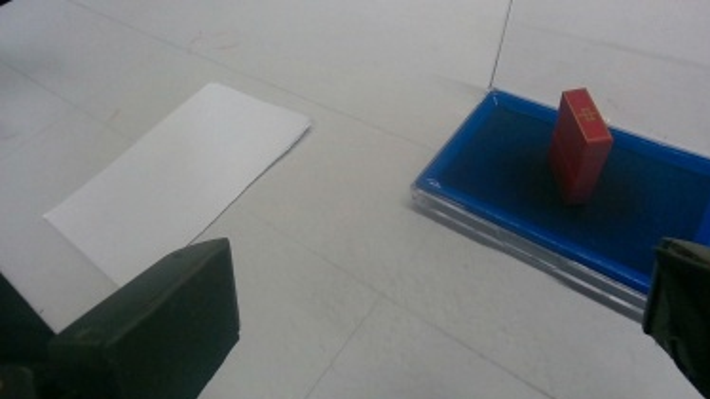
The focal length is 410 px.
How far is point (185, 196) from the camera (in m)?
0.25
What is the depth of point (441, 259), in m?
0.21
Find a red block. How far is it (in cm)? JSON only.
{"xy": [579, 145], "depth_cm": 17.1}
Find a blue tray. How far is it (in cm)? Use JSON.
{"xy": [494, 158], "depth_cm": 22.0}
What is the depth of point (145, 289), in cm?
6.9
